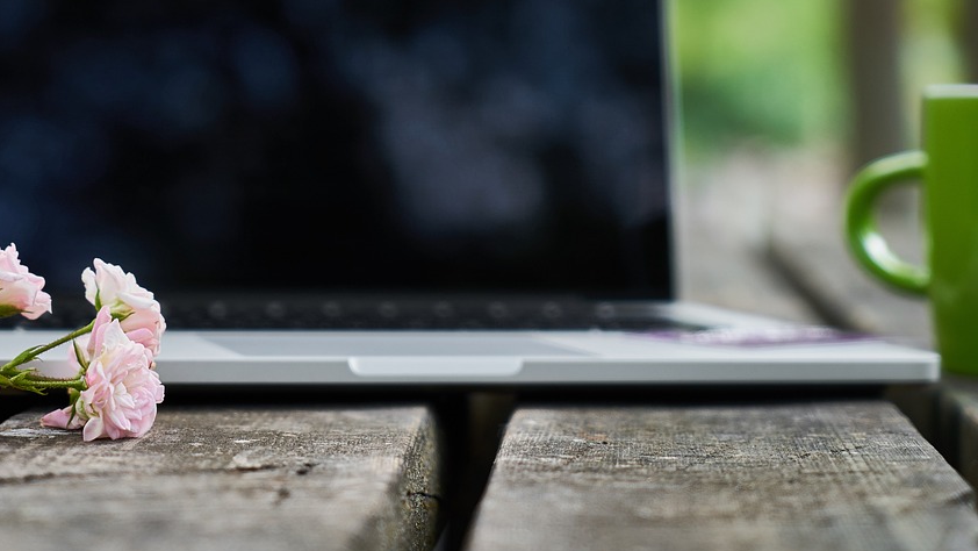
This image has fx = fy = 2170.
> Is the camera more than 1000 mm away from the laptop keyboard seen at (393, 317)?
no
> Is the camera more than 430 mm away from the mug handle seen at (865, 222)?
yes
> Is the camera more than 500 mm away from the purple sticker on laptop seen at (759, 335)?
yes
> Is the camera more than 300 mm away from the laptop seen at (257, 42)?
yes
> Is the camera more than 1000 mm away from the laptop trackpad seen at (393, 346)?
no
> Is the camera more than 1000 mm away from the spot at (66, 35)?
no
